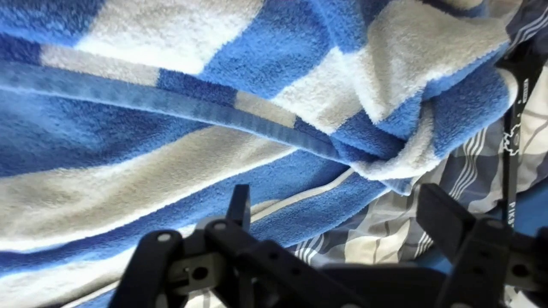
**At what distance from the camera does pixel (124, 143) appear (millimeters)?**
230

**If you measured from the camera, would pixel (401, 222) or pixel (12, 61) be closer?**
pixel (12, 61)

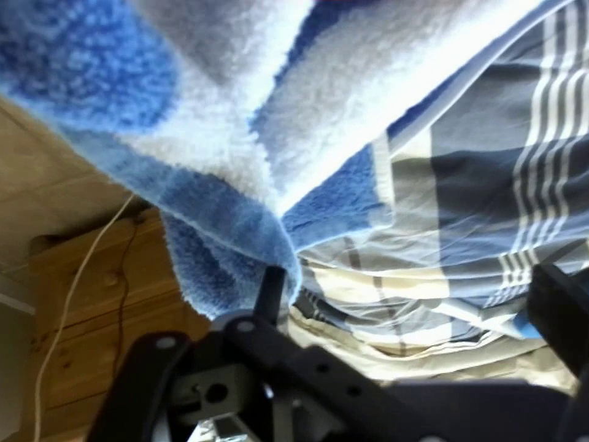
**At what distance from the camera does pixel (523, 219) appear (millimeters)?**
343

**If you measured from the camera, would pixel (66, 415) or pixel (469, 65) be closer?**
pixel (469, 65)

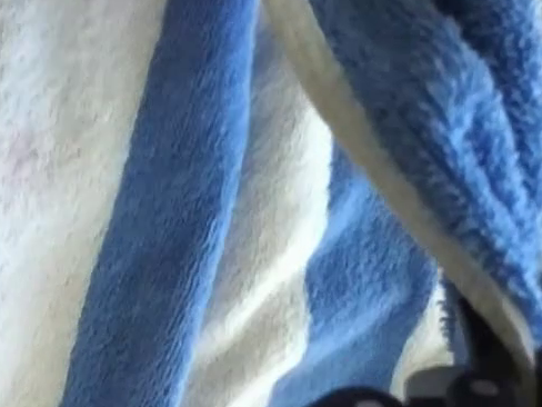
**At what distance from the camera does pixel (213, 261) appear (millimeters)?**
308

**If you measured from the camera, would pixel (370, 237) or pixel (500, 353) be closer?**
pixel (500, 353)

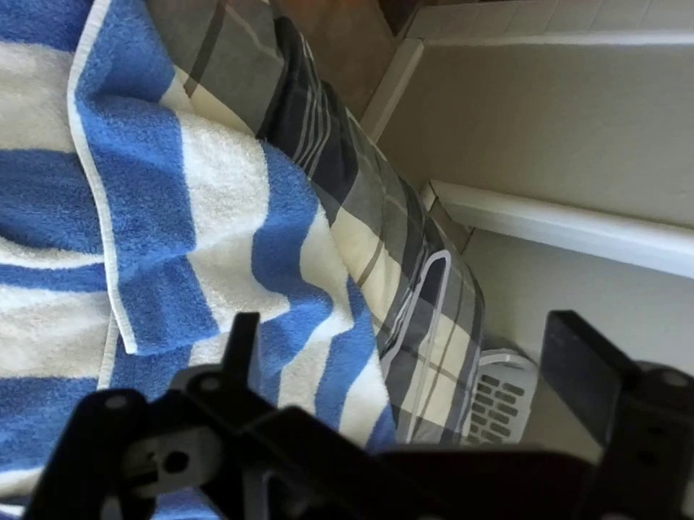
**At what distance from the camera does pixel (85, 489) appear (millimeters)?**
81

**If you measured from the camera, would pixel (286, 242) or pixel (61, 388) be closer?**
pixel (61, 388)

